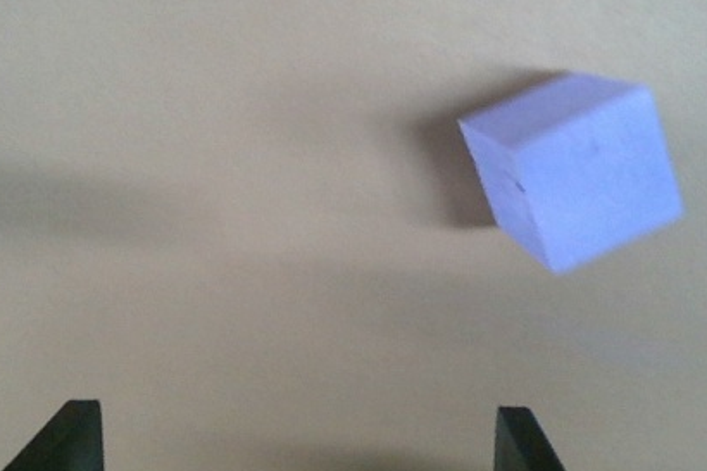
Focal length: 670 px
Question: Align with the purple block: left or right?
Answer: Measured against the claw, the purple block lies right.

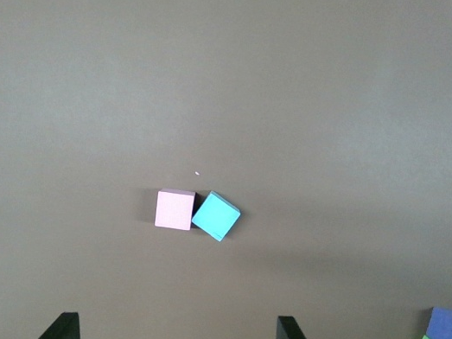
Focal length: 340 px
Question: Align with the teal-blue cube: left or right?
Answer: Measured against the claw, the teal-blue cube lies right.

